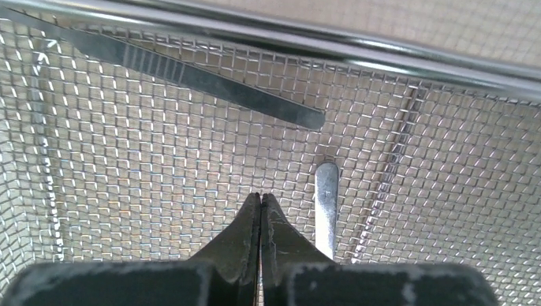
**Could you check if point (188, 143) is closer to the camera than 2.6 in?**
no

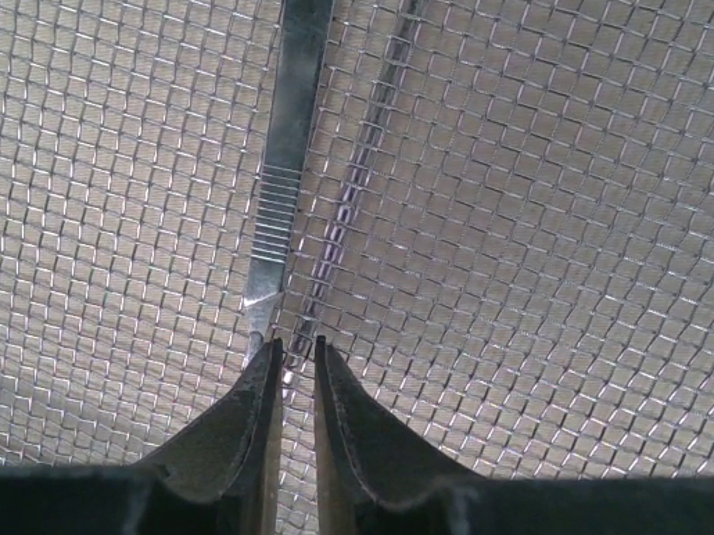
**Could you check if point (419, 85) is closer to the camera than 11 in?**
yes

